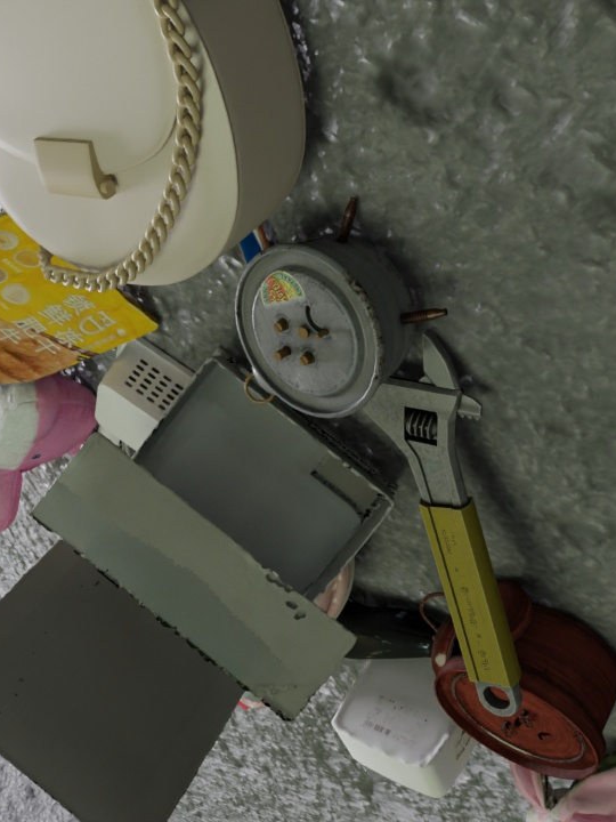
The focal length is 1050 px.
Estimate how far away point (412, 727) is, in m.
0.825
